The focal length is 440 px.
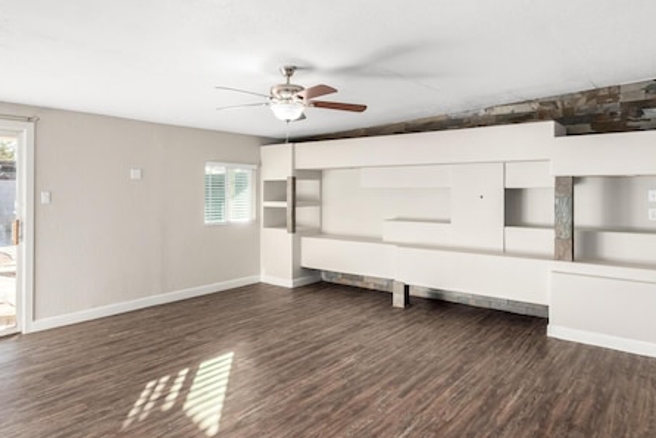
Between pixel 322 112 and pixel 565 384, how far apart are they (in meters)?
3.80

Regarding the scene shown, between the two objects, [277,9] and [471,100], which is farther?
[471,100]

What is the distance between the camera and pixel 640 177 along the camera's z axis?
15.8 ft

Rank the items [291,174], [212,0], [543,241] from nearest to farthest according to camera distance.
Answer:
[212,0]
[543,241]
[291,174]

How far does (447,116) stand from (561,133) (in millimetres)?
1484

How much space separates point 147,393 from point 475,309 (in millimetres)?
4135

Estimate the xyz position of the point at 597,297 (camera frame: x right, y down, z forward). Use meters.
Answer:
(2.77, 0.79, 4.60)

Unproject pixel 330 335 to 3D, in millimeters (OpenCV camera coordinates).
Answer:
(22, 1254, 4872)

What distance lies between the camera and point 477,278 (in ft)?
17.8

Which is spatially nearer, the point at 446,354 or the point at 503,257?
the point at 446,354

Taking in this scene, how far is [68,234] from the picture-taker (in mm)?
5132

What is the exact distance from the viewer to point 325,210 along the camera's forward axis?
7522 millimetres

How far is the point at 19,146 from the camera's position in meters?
4.74

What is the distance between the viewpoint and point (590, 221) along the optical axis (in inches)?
201

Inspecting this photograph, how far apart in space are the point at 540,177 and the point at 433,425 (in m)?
3.35

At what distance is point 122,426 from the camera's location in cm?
302

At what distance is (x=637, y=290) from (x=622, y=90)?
7.09ft

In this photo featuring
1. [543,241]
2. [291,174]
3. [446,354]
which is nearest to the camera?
[446,354]

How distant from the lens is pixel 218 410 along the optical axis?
3.25 meters

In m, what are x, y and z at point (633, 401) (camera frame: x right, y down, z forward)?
(2.29, 1.36, 3.43)

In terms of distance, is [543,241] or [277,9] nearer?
[277,9]

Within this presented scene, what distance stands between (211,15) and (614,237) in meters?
4.71

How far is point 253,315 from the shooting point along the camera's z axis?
5.62 meters
